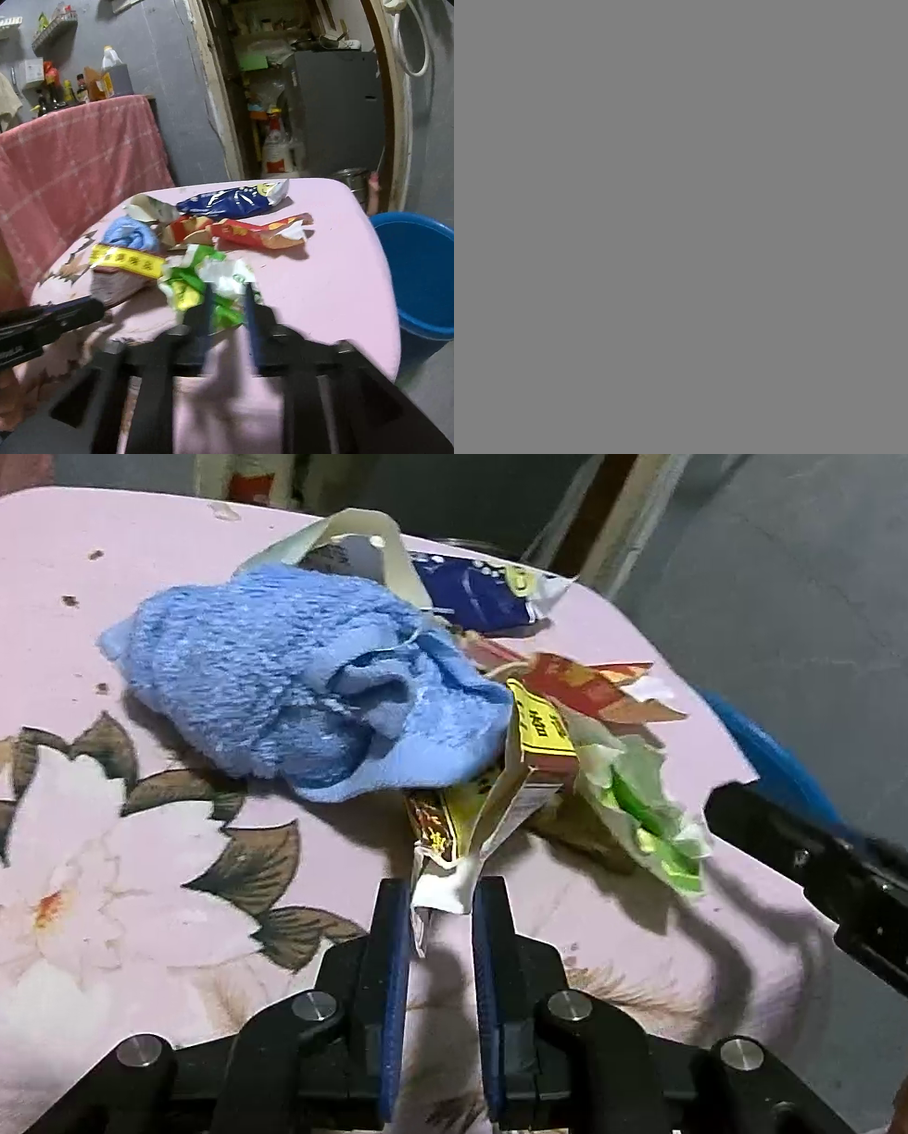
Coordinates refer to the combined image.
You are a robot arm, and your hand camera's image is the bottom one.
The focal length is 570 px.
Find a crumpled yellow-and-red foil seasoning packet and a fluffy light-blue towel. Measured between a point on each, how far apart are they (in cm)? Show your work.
Crumpled yellow-and-red foil seasoning packet: at (506, 795), depth: about 13.5 cm
Fluffy light-blue towel: at (303, 683), depth: about 14.1 cm
Offset across the image: about 5.8 cm
Depth offset = 14.1 - 13.5 = 0.6 cm
Distance = sqrt(offset across the image^2 + depth offset^2) = sqrt(5.8^2 + 0.6^2) = 5.8 cm
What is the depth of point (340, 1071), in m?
0.07
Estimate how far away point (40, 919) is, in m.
0.11
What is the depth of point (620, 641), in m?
0.36
